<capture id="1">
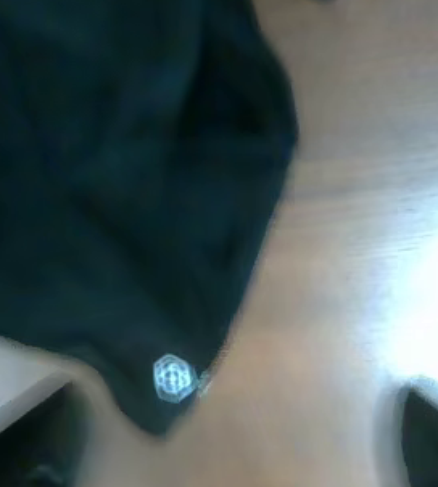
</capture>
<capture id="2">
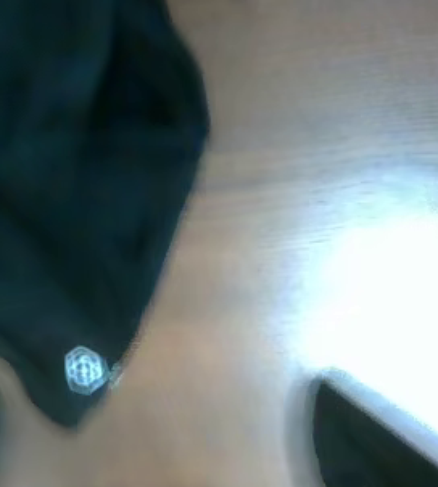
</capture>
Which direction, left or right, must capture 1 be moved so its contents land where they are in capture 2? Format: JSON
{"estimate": "left"}
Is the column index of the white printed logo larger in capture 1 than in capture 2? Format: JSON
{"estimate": "yes"}
